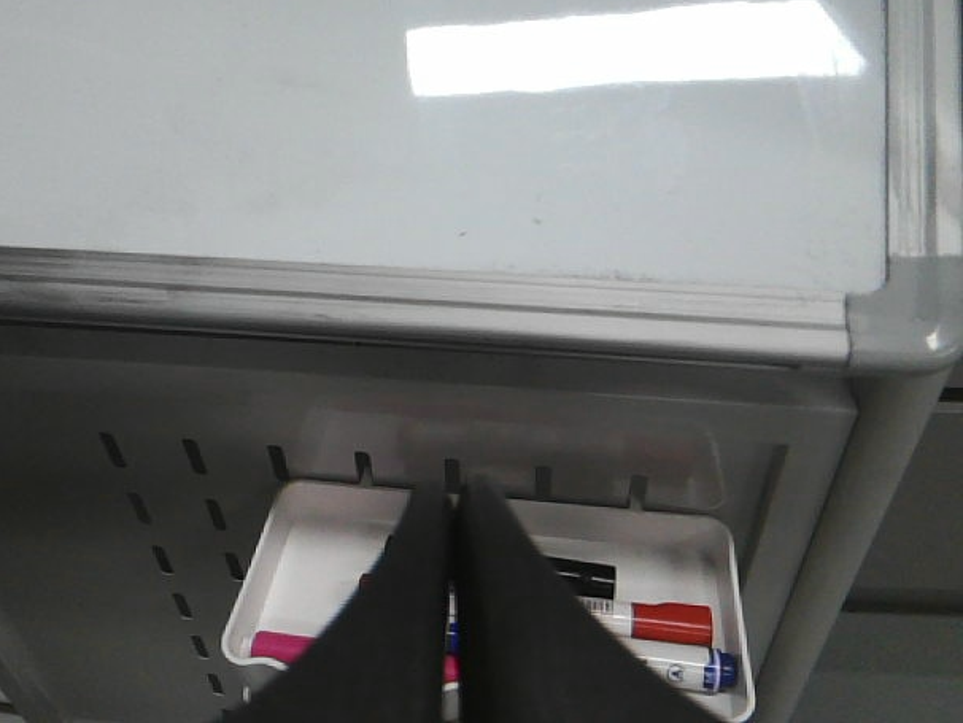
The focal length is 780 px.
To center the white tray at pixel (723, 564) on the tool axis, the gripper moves 11.1 centimetres right and 13.7 centimetres down.
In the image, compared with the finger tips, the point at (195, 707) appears lower.
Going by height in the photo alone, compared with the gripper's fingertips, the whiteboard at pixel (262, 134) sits higher.
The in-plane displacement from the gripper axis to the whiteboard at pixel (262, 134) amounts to 6.1 centimetres left and 4.1 centimetres up.
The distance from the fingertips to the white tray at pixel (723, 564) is 24.5 centimetres.
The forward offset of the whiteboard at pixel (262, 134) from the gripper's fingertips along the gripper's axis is 15.2 centimetres.
